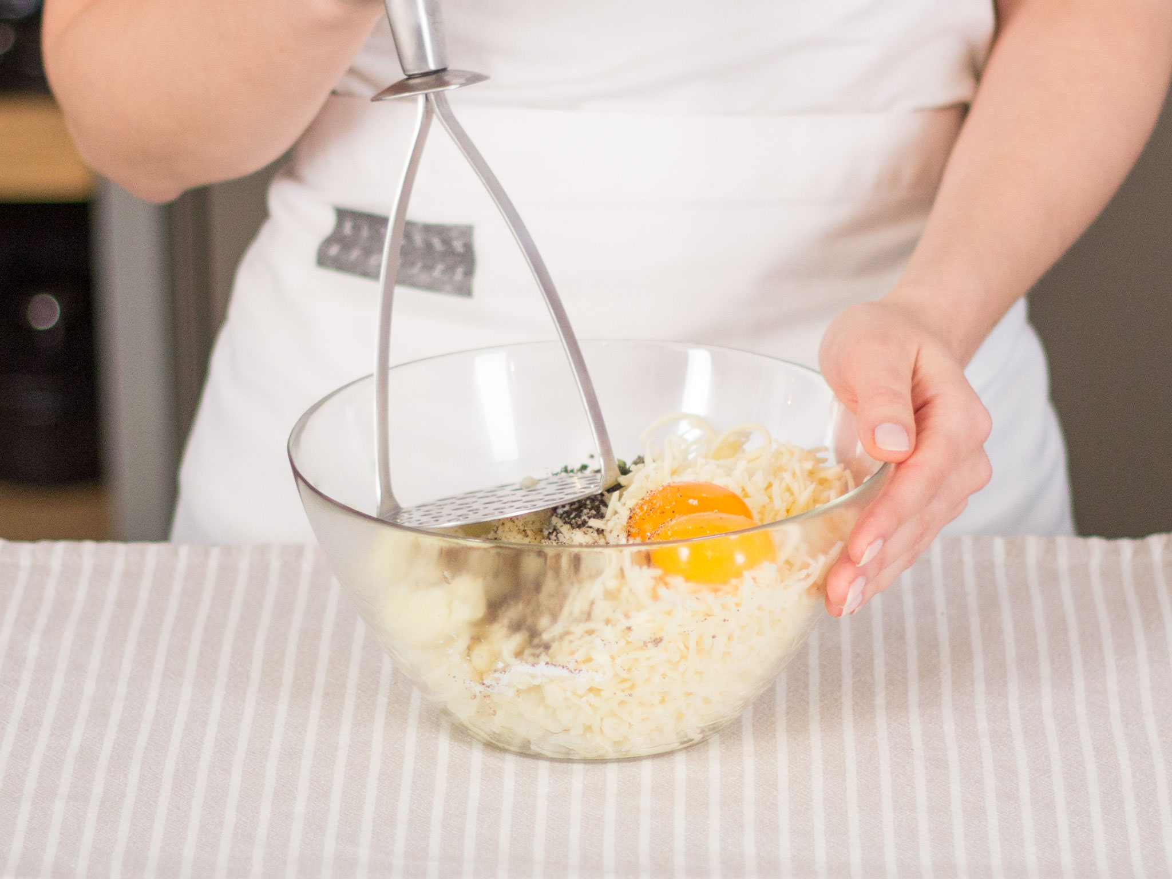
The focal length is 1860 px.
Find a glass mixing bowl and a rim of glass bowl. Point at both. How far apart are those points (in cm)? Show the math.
Glass mixing bowl: pixel (570, 599), depth ≈ 64.0 cm
Rim of glass bowl: pixel (566, 545), depth ≈ 62.8 cm
Gap across the image ≈ 1.9 cm
Depth gap = 64.0 − 62.8 = 1.2 cm
Distance = √(gap across the image² + depth gap²) = √(1.9² + 1.2²) = 2.2 cm
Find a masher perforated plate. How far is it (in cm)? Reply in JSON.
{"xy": [501, 501], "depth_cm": 73.6}
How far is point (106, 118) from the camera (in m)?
0.91
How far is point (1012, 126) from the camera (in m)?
0.90
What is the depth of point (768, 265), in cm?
96.2
